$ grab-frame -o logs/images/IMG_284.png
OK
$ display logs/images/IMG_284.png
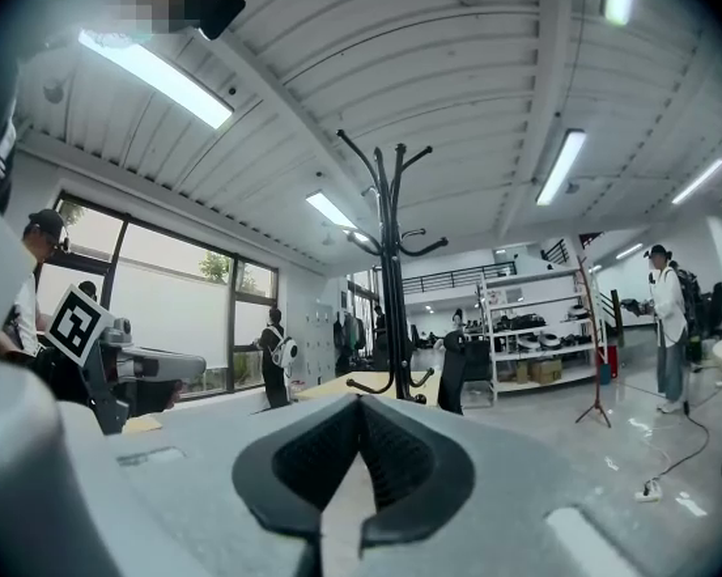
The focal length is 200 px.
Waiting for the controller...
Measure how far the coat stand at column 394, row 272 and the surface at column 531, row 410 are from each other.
Roughly 2.86 meters in a straight line.
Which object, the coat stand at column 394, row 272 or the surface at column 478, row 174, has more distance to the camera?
Looks like the surface at column 478, row 174.
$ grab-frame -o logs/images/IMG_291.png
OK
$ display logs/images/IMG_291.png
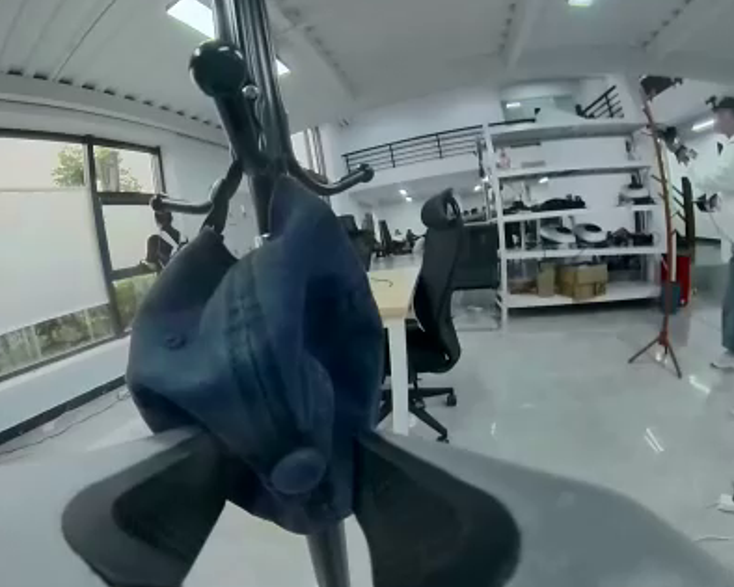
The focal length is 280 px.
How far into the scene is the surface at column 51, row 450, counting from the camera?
Its depth is about 0.92 meters.
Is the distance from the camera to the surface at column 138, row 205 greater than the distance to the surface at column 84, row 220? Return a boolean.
true
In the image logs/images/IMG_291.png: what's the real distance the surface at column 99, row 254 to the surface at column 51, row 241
Approximately 0.51 meters.
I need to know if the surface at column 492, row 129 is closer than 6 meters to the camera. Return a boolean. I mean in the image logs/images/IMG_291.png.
true
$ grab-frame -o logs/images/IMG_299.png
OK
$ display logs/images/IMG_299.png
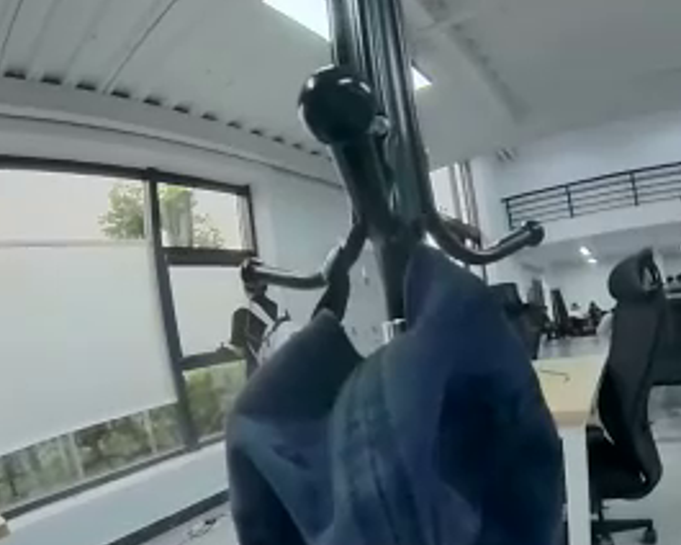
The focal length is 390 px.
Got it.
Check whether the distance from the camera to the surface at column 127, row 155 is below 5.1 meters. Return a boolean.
true
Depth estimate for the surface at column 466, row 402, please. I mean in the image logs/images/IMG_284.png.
The camera is 2.50 meters from the surface at column 466, row 402.
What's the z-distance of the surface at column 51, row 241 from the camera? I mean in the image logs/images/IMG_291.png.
About 1.49 meters from the camera.
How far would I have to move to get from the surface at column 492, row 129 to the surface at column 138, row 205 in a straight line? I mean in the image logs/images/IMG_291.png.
Around 3.78 meters, point to point.
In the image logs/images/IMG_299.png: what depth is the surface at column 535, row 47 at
Somewhere near 2.49 meters.
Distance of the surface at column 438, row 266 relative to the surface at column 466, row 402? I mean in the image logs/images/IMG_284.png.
Looks like 4.09 meters.
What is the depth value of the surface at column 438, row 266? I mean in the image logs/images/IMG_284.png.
Somewhere near 5.72 meters.
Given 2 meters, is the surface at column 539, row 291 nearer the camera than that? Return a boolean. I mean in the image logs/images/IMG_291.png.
false
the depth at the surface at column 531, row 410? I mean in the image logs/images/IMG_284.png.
Roughly 1.73 meters.
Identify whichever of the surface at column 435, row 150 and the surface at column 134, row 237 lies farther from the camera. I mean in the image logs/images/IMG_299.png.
the surface at column 435, row 150
